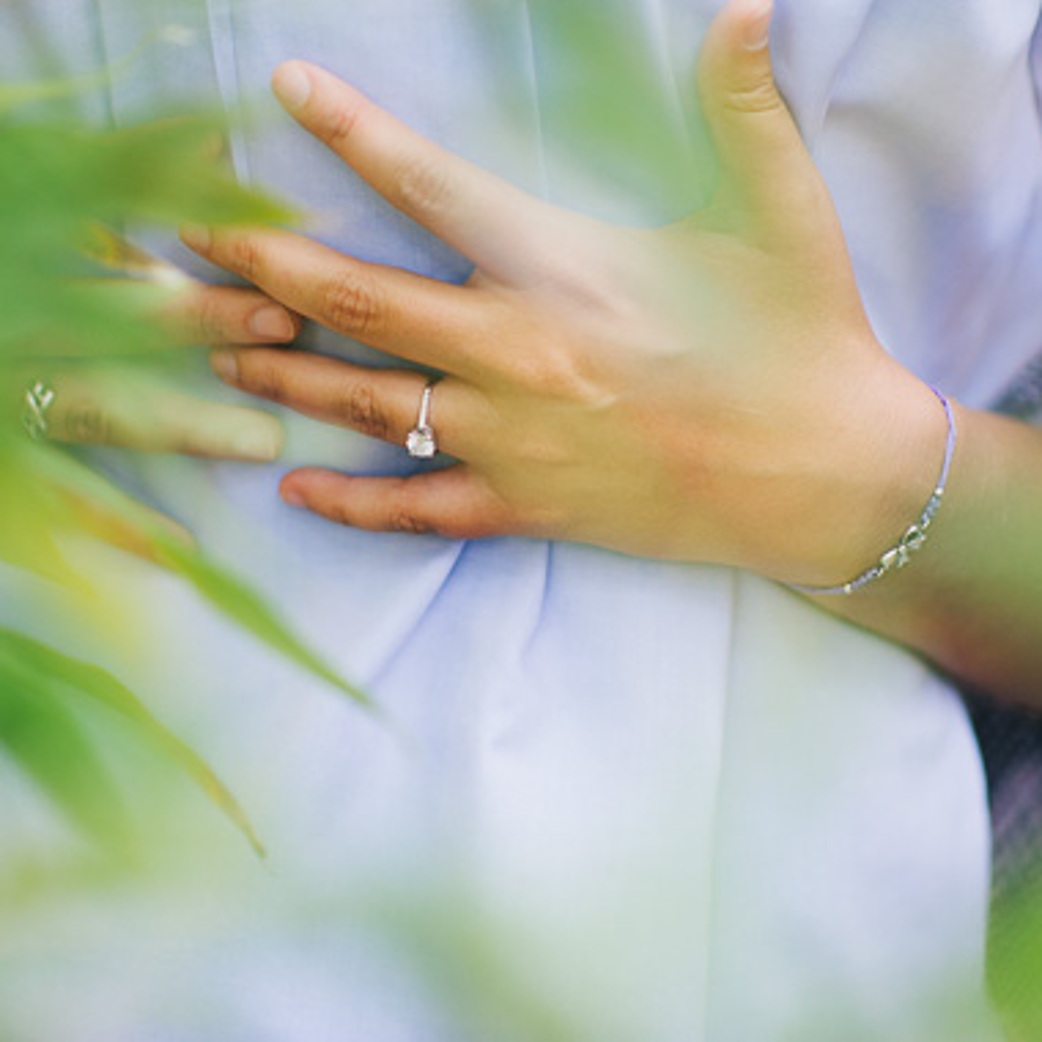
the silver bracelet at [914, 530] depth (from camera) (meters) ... 0.546
